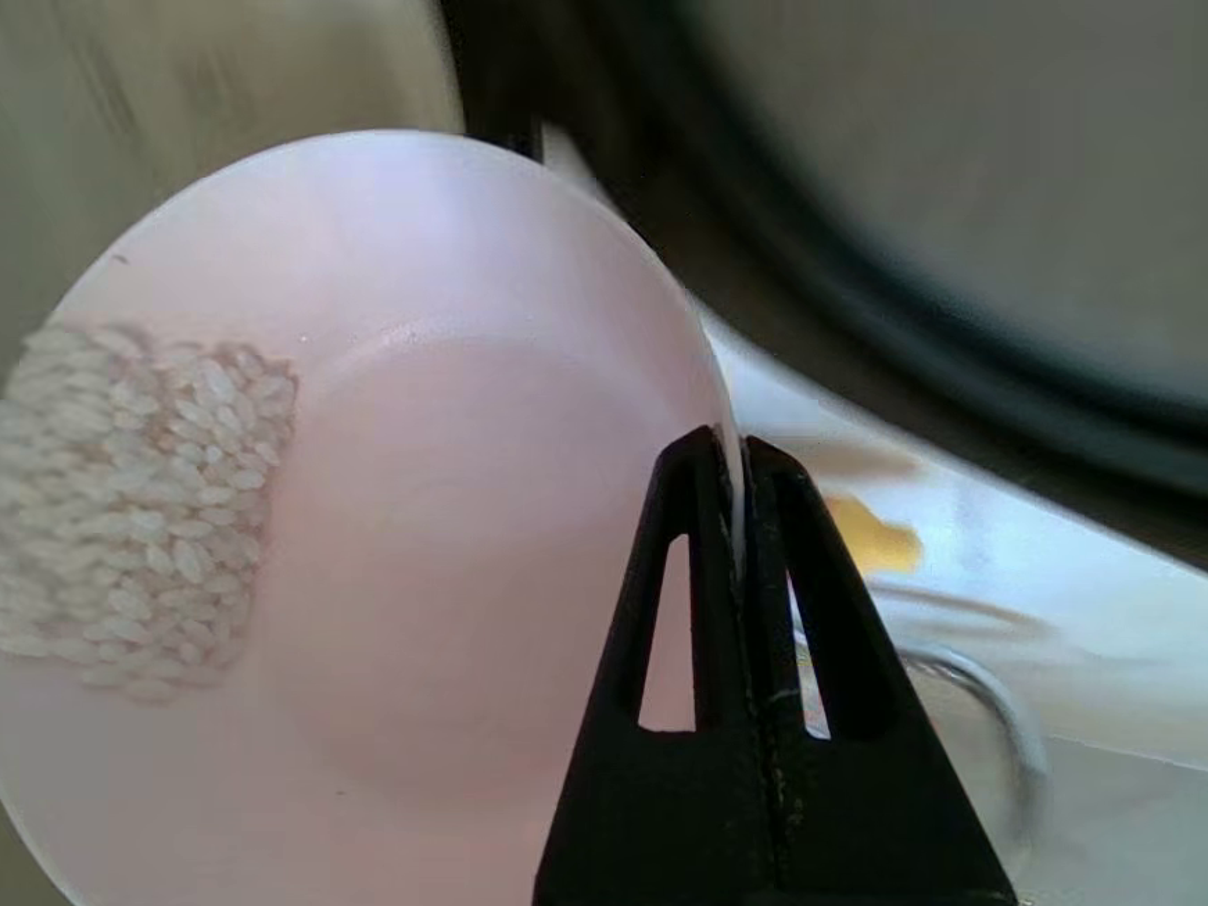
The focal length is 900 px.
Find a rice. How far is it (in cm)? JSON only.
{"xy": [137, 432], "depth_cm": 16.6}
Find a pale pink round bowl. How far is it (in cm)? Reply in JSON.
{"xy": [304, 809], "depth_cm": 17.0}
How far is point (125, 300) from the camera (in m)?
0.16
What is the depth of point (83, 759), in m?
0.15
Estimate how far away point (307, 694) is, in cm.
17.9
